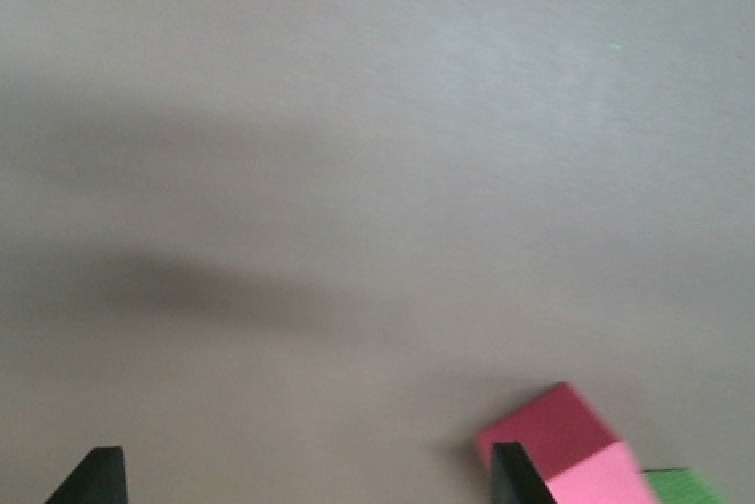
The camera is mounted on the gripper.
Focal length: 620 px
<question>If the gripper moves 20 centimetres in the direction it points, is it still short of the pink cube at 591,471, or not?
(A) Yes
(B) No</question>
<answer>B</answer>
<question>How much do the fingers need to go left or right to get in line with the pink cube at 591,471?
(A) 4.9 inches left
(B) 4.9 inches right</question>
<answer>B</answer>
